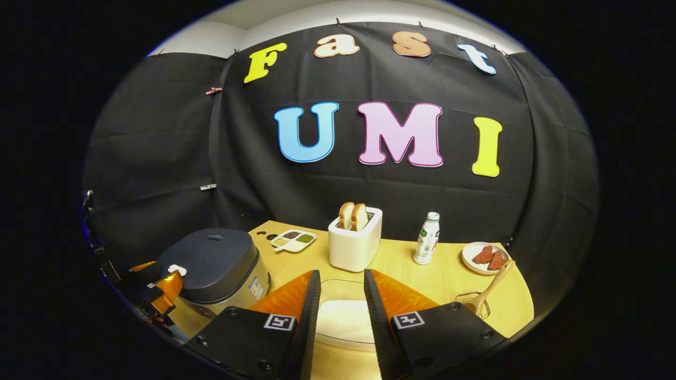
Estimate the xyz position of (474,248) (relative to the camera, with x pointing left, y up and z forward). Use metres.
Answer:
(-0.546, -0.263, 0.498)

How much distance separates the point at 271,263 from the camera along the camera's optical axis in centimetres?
52.8

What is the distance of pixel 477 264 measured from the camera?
41.1cm

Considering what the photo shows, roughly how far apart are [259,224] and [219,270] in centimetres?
73.7

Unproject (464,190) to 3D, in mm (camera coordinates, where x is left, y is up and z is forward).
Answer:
(-581, 4, 655)

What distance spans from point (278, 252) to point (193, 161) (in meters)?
0.79

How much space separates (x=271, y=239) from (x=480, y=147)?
1.07 m

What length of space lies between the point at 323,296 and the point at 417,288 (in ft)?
0.88

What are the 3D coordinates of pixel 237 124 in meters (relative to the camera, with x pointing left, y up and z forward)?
(0.525, 0.392, 0.738)

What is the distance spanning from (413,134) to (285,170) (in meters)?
0.64

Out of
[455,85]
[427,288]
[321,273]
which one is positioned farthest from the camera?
[455,85]

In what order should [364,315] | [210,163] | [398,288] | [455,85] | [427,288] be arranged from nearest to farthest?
[398,288]
[364,315]
[427,288]
[455,85]
[210,163]

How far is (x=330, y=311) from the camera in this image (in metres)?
0.30

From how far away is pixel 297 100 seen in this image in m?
0.73

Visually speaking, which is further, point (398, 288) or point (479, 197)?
point (479, 197)

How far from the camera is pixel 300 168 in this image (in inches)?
32.71

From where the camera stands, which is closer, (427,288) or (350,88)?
(427,288)

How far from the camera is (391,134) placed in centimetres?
69.9

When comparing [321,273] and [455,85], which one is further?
[455,85]

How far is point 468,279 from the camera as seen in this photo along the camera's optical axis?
365 millimetres

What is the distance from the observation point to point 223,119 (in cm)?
73.4

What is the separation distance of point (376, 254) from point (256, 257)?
434 millimetres

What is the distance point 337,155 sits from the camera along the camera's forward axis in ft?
2.55
